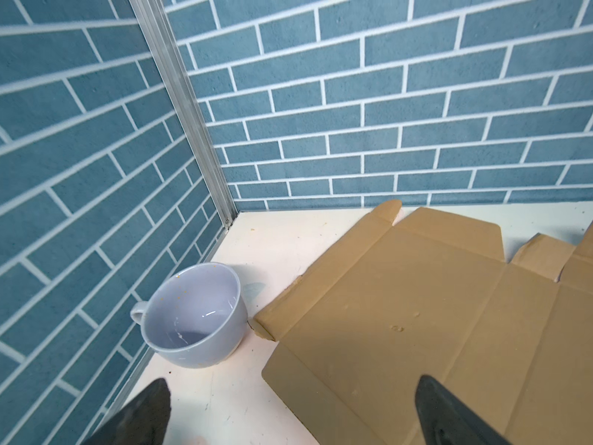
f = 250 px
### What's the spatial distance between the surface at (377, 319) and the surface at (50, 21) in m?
0.496 meters

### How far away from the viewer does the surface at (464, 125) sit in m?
0.418 meters

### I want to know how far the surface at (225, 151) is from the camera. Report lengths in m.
0.542 meters

